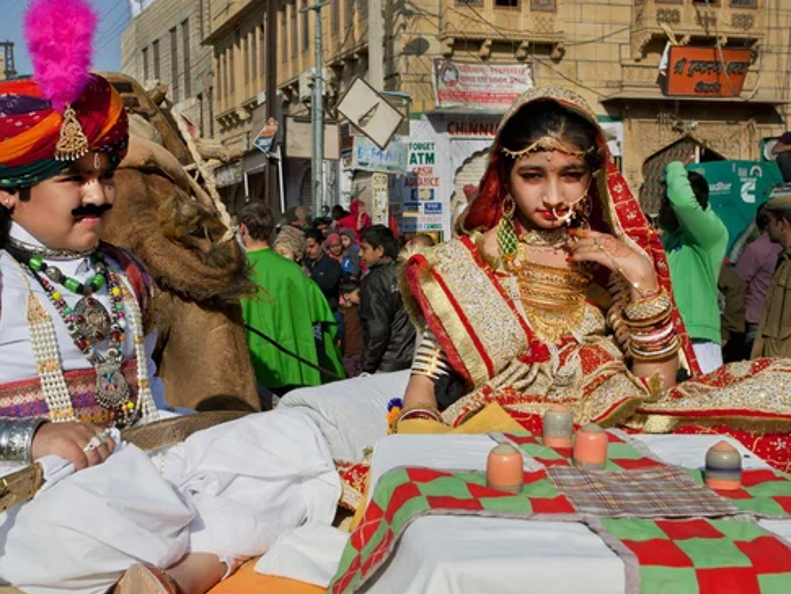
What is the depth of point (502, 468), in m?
2.166
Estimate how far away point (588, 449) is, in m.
2.371
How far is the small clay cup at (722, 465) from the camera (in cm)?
226.6
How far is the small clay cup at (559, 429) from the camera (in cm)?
256.3
